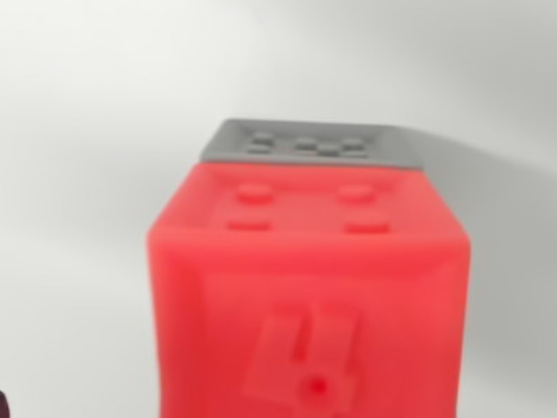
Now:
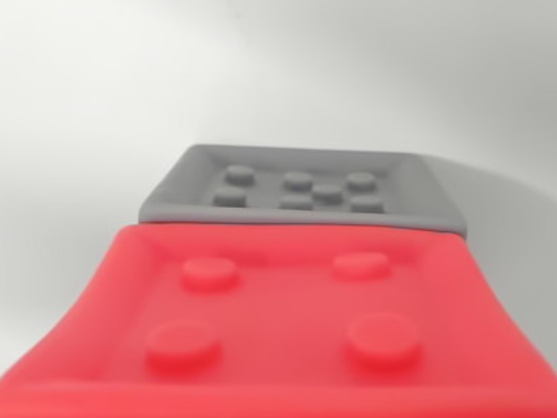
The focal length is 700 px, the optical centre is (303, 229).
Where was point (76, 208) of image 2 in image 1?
[137, 167]
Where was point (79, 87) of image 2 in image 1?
[141, 75]
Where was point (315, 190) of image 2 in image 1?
[319, 148]
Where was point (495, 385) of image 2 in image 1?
[423, 232]
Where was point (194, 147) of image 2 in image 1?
[228, 120]
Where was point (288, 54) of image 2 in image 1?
[298, 50]
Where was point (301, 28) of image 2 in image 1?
[308, 30]
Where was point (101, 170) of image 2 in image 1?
[156, 139]
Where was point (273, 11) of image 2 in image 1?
[287, 18]
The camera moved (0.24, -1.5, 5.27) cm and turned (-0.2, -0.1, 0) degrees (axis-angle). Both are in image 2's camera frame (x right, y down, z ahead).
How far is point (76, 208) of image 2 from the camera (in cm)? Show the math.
Same point in image 1: (137, 167)
Lens distortion: small
Without the rotation = (137, 167) rotated by (0.2, 0.1, 0) degrees = (138, 165)
Shift in x = 138 - 76 = 62 px
Pixels from centre = 138 - 303 = -165 px
Depth = (focal length * move right - pixels from centre * move ahead) / shift = (700 * 0.24 - (-165) * 5.27) / 62 = (168 - (-869.55)) / 62 = 1037.55 / 62 = 16.7 cm
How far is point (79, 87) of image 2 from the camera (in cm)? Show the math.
Same point in image 1: (141, 75)
Lens distortion: small
Without the rotation = (141, 75) rotated by (0.2, 0.1, 0) degrees = (142, 72)
Shift in x = 142 - 79 = 63 px
Pixels from centre = 142 - 303 = -161 px
Depth = (focal length * move right - pixels from centre * move ahead) / shift = (700 * 0.24 - (-161) * 5.27) / 63 = (168 - (-848.47)) / 63 = 1016.47 / 63 = 16.1 cm
